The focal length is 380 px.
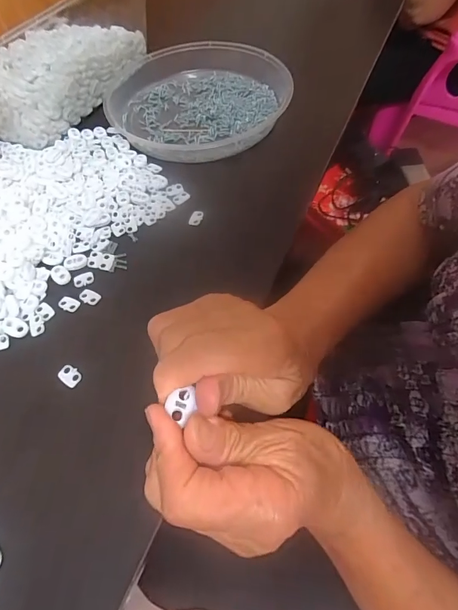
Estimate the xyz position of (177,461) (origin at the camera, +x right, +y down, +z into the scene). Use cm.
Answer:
(-2.5, 6.8, 18.3)

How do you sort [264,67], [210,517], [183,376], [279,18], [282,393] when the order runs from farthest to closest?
[279,18] > [264,67] > [282,393] > [183,376] > [210,517]

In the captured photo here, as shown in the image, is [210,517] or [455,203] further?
[455,203]

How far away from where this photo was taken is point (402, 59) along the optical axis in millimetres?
918

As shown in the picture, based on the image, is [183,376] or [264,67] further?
[264,67]

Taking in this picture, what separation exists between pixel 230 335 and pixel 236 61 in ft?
1.555

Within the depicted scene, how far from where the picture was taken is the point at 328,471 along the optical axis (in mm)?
209

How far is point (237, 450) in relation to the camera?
19.9cm

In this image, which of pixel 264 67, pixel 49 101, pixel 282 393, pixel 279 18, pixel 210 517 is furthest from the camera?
pixel 279 18

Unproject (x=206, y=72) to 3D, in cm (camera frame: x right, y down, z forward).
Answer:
(-3.5, -34.9, 51.3)

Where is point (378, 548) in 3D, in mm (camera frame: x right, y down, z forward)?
(77, 125, 233)

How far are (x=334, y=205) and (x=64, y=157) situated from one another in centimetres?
57.2

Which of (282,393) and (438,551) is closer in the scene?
(282,393)

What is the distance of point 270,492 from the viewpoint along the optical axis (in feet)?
0.602

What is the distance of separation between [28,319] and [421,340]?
33.5 centimetres

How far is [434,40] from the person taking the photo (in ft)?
2.890

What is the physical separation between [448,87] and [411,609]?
3.563 feet

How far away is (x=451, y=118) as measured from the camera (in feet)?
3.288

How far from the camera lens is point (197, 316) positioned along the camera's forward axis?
8.61 inches

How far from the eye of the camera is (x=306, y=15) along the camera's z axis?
0.631 metres

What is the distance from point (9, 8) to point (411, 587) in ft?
2.888

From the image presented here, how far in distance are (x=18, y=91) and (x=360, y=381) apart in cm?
51.0

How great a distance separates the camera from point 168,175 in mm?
416
